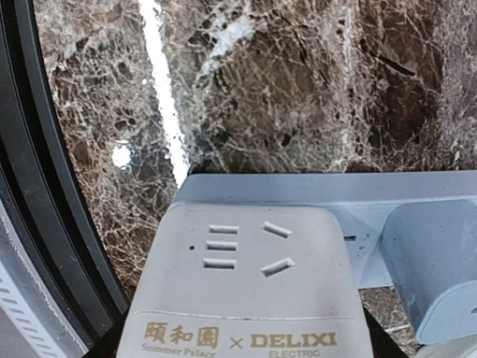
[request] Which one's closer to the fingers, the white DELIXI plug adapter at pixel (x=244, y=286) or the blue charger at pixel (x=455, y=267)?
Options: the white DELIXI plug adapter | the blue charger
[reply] the white DELIXI plug adapter
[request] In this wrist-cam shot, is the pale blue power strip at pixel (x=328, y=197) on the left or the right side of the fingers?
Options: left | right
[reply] right
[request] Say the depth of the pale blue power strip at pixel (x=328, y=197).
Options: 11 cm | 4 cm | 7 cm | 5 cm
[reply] 11 cm
